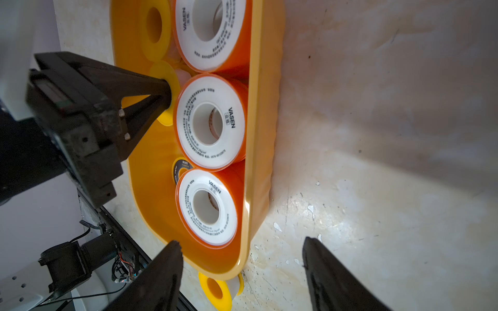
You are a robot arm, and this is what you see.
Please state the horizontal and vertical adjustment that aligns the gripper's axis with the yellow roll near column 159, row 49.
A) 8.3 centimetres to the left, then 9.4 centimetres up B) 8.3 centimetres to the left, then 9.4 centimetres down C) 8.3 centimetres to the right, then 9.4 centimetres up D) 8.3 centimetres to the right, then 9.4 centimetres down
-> A)
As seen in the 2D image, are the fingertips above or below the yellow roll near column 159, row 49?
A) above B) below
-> B)
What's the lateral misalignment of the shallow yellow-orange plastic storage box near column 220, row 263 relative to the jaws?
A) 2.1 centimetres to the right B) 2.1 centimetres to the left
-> B)
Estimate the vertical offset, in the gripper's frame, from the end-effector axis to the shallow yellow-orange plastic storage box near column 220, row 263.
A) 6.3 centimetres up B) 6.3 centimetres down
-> B)
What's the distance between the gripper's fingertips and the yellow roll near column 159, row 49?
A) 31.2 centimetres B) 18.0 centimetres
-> B)
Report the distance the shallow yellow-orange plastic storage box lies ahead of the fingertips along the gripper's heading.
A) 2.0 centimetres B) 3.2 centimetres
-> B)
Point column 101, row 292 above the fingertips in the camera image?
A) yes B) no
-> B)
